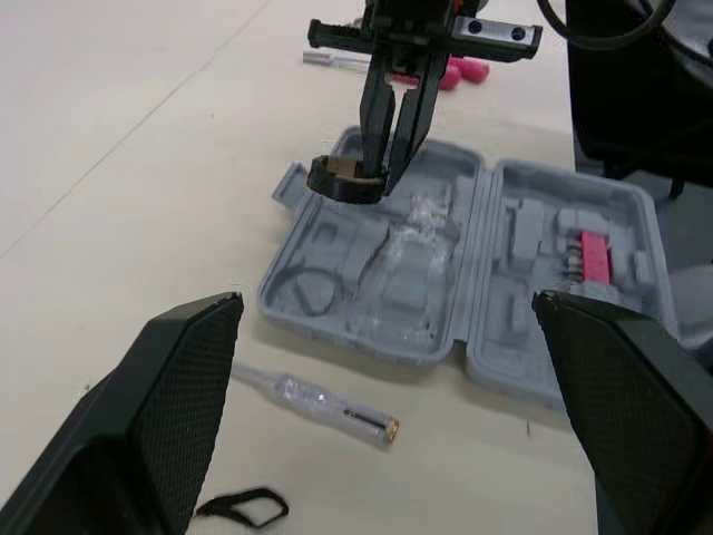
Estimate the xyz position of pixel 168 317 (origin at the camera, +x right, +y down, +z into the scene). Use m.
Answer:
(-0.033, 0.009, 0.077)

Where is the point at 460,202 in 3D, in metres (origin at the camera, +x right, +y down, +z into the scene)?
(0.079, -0.049, 0.329)

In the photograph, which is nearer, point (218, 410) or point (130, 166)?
point (218, 410)

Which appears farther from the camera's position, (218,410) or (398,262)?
(398,262)

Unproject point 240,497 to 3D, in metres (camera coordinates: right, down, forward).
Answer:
(-0.057, 0.114, 0.216)

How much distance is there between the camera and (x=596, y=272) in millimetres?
284

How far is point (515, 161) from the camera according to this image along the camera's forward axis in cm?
34.7

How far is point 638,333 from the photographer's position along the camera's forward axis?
2.79 inches

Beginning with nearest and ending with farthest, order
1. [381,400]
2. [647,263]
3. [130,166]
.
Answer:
[381,400] → [647,263] → [130,166]

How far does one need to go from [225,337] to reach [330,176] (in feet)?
0.549

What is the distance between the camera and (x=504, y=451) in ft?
0.759

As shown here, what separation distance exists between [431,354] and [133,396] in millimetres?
197

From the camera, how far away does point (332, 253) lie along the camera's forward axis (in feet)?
0.976

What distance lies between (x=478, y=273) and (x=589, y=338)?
0.678 ft

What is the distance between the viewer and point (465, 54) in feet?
0.698

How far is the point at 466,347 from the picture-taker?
26.6 cm

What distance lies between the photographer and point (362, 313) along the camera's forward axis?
271 mm

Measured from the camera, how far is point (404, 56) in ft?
0.705

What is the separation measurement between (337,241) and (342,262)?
0.066 ft

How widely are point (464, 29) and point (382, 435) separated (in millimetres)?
206

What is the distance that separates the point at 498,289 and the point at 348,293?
97mm

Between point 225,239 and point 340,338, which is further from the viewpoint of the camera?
point 225,239

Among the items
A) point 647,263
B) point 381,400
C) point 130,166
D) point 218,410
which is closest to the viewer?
point 218,410
